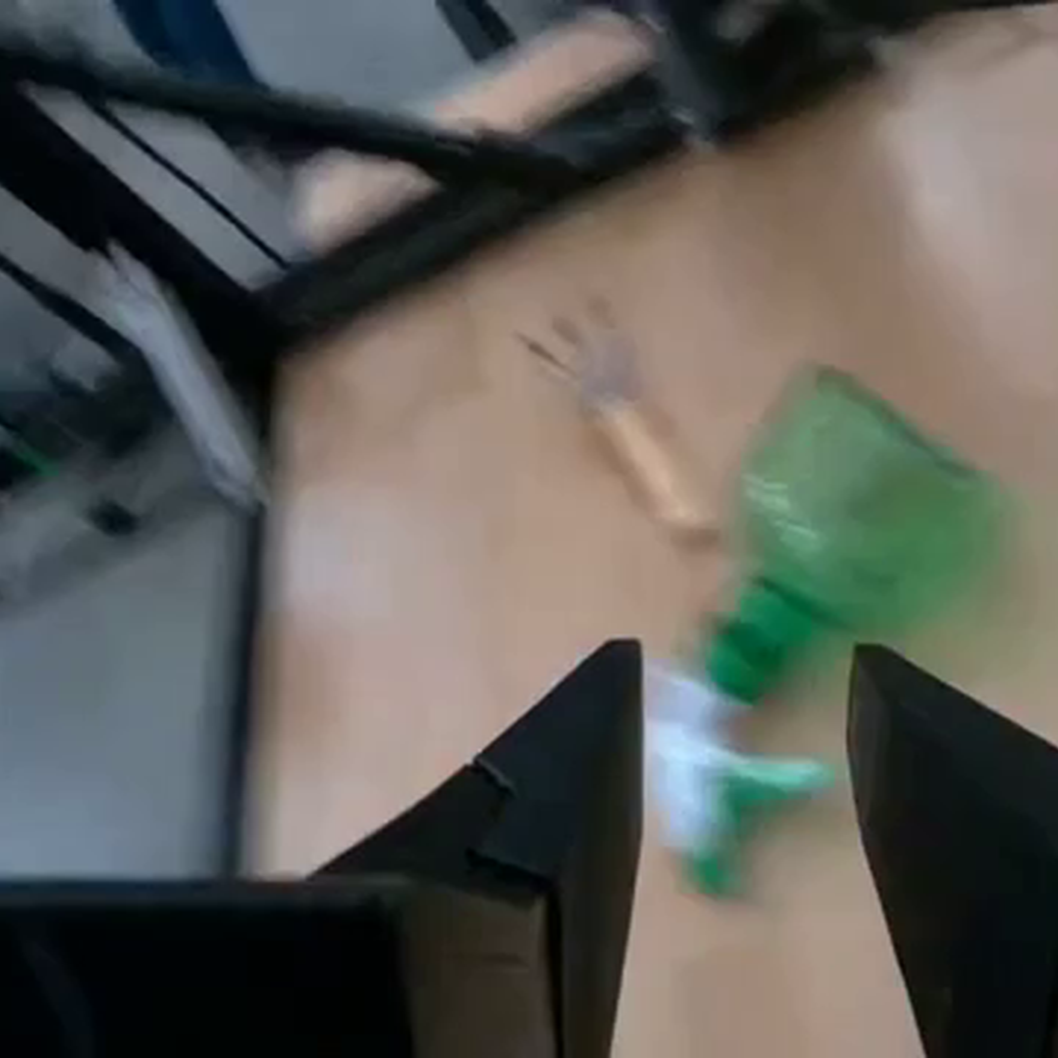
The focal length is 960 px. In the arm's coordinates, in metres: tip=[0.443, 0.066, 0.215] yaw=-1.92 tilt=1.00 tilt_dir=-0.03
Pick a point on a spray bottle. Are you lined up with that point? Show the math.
Spray bottle: at (862, 530)
Going straight down, the gripper lands at: (1036, 962)
Gap right in the picture ≈ -0.021 m
Gap up in the picture ≈ 0.121 m
Picture right, in the arm's axes = (cos(yaw), sin(yaw)) = (cos(-1.92), sin(-1.92)) = (-0.342, -0.940)
Picture up, in the arm's axes = (-sin(yaw), cos(yaw)) = (0.940, -0.342)
Move = gap right * picture right + gap up * picture up = -0.021 * (-0.342, -0.940) + 0.121 * (0.940, -0.342) = (0.121, -0.022) m
Goal = tip + move = (0.443, 0.066) + (0.121, -0.022) = (0.564, 0.044) m
Distance to move = sqrt(0.121^2 + (-0.022)^2) = 0.123 m
Lined up (within 0.02 m)? 0.123 >= 0.02, so no
